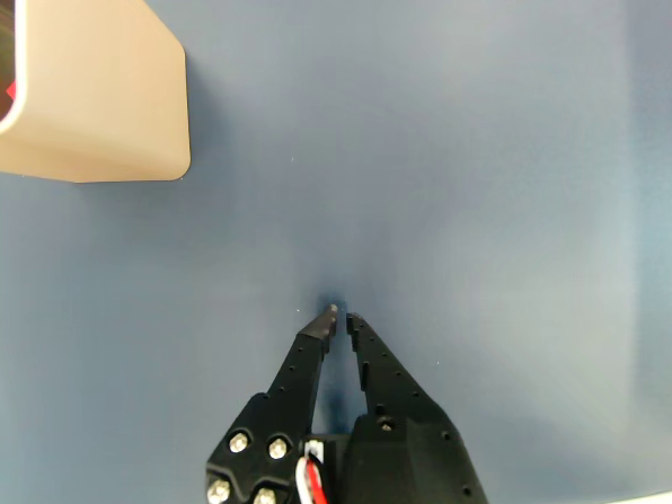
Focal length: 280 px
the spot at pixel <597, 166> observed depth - 14.8 cm
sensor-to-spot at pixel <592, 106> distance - 14.8 cm
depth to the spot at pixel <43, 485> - 15.3 cm
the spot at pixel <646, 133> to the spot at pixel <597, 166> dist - 3.3 cm
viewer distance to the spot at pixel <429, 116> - 14.8 cm
